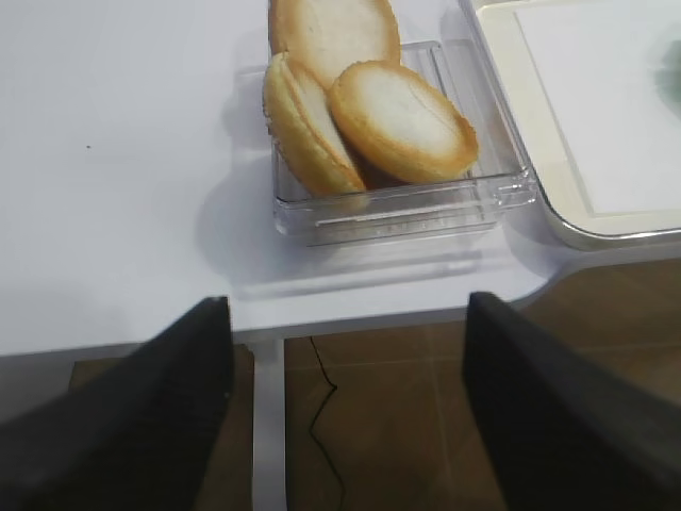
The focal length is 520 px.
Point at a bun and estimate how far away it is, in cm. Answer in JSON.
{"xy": [398, 119], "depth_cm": 30.5}
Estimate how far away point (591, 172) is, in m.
0.32
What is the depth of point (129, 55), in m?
0.43
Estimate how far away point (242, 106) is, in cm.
38.4
